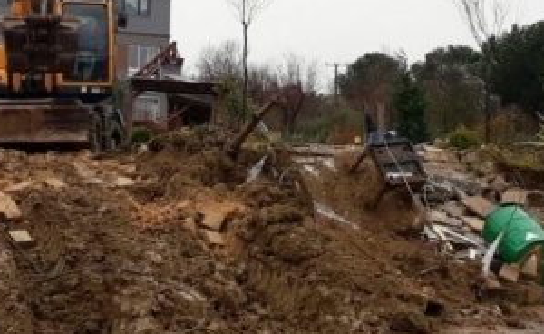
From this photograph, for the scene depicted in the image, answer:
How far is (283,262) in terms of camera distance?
34.5 ft

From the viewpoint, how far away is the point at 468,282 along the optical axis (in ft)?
38.4

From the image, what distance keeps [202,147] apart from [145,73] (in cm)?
2477

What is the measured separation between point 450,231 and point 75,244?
543 cm

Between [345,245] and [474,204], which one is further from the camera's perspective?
[474,204]

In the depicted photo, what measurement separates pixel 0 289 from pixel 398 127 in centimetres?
2310

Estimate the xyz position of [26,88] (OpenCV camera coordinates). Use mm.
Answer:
(-4104, -1314, 17145)

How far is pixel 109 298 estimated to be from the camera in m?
9.01

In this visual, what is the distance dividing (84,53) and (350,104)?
2627cm

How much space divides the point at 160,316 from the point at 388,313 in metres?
2.45

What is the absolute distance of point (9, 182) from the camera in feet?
40.7

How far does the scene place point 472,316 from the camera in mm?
10920

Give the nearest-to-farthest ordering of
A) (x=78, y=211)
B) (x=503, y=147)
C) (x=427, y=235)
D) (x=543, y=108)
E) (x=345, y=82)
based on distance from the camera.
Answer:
(x=78, y=211)
(x=427, y=235)
(x=503, y=147)
(x=543, y=108)
(x=345, y=82)

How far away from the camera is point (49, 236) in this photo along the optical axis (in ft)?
34.8

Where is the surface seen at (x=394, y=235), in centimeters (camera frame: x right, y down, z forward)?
(152, 84, 1305)

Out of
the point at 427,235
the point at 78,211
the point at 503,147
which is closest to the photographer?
the point at 78,211

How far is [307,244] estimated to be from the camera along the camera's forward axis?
1071 cm

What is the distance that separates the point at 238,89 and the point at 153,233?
18.5m

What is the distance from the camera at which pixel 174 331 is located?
8.45 metres

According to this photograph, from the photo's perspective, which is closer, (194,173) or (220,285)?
(220,285)

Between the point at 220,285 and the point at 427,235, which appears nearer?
the point at 220,285

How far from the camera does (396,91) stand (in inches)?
1223

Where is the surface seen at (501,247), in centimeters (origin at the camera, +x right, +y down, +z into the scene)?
(278, 97, 1275)
